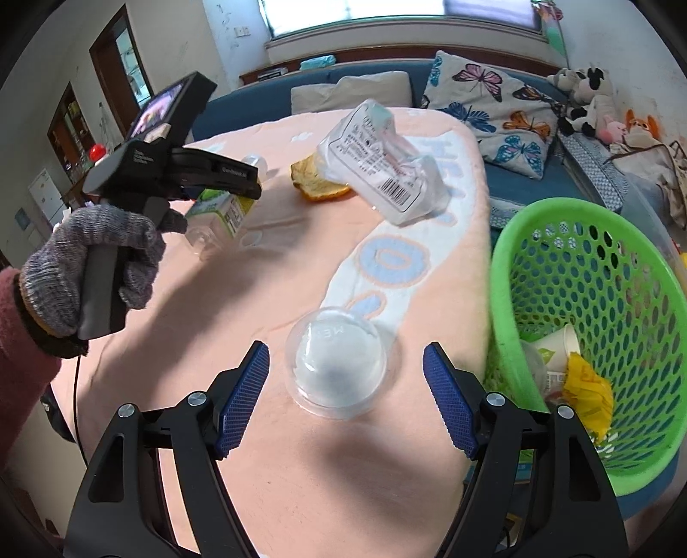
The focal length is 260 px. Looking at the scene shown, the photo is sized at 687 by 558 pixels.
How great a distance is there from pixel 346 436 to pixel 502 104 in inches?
45.38

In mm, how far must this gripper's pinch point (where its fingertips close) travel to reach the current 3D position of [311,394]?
45

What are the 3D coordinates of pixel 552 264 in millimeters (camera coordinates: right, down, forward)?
(236, -14, 235)

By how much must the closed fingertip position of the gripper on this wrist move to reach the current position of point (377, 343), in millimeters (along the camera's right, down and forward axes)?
(19, 6, 34)

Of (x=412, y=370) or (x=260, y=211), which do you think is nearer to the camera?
(x=412, y=370)

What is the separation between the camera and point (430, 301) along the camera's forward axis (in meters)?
0.173

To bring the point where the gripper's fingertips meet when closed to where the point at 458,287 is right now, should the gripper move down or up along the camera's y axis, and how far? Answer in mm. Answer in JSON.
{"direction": "up", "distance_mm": 29}

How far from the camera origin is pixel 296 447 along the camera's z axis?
127 millimetres

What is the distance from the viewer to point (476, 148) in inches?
12.74

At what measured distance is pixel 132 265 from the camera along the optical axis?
0.142m

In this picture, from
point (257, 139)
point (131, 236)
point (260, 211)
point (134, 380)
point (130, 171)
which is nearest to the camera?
point (130, 171)

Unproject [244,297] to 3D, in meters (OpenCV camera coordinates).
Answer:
(-0.082, 0.017, 0.204)

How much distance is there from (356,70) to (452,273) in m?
1.249

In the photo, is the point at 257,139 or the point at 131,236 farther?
the point at 257,139

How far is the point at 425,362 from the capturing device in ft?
0.377

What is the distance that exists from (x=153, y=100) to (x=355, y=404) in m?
0.303

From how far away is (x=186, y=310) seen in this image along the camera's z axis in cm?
20.6

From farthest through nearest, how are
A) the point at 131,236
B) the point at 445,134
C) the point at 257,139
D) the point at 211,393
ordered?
the point at 257,139 > the point at 445,134 > the point at 131,236 > the point at 211,393

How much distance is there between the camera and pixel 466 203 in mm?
234

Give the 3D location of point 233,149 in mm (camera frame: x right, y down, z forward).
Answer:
(-231, -262, 464)

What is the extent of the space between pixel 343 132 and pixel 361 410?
23.7 centimetres

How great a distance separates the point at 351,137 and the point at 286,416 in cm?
23.7

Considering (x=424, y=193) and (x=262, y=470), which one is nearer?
(x=262, y=470)

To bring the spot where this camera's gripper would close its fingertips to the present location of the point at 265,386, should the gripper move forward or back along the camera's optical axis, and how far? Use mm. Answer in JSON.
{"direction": "forward", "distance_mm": 25}

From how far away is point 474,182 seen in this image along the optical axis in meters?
0.259

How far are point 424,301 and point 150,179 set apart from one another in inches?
8.04

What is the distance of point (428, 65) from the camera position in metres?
0.840
